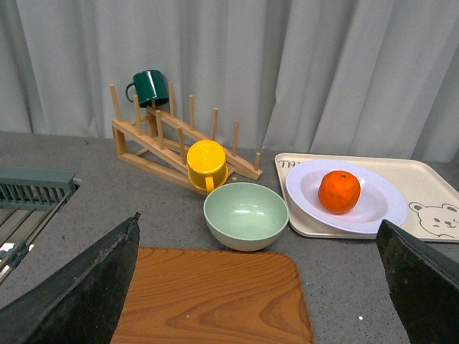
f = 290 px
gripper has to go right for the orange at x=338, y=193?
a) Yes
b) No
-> a) Yes
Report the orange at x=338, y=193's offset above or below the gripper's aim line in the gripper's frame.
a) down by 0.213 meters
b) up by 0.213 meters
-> a) down by 0.213 meters
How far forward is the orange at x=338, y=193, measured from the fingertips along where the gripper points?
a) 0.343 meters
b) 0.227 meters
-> a) 0.343 meters
